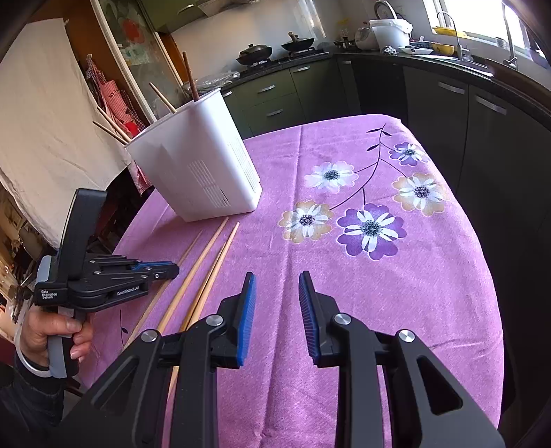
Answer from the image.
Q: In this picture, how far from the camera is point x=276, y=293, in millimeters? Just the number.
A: 190
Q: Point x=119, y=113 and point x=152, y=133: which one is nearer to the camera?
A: point x=152, y=133
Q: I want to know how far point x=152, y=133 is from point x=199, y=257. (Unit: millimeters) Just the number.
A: 162
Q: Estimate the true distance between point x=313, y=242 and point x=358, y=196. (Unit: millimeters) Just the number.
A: 81
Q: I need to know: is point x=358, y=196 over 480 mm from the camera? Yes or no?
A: No
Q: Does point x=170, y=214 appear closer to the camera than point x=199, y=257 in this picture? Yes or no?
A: No
